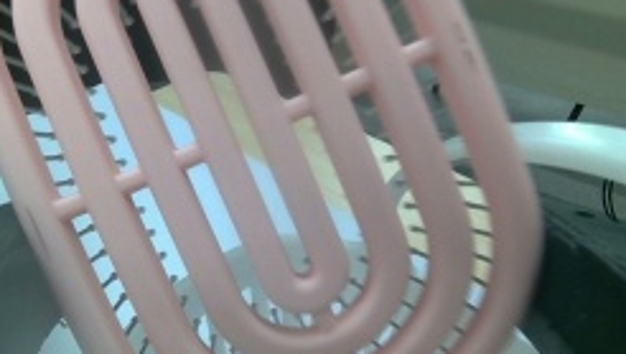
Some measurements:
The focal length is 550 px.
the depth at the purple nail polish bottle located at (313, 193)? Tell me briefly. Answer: I don't see the purple nail polish bottle anywhere in the frame.
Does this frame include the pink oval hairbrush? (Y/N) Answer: Y
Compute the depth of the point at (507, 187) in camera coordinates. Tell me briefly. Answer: The distance from the camera to the point at (507, 187) is 3.1 inches.
